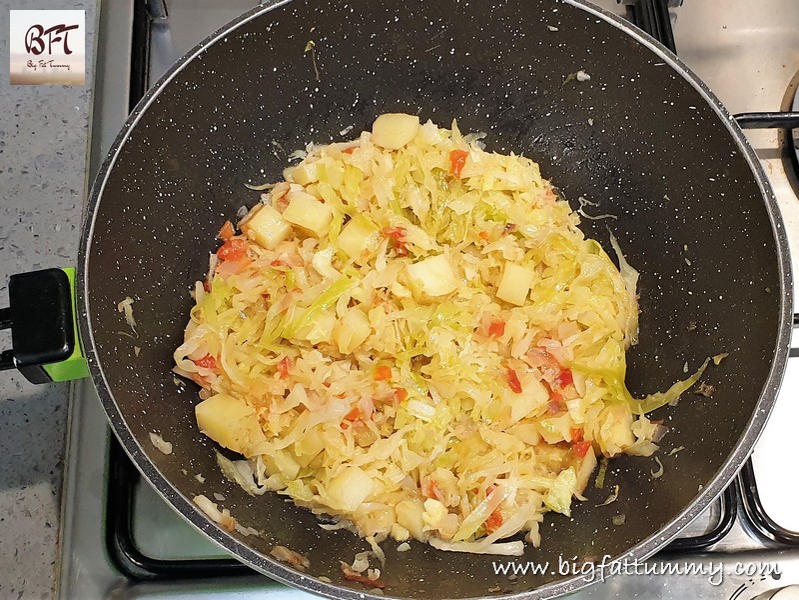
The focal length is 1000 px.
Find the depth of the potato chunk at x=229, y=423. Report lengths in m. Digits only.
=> 0.408
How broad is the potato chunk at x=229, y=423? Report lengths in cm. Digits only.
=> 2.0
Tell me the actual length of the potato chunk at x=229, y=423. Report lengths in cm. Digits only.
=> 3.1
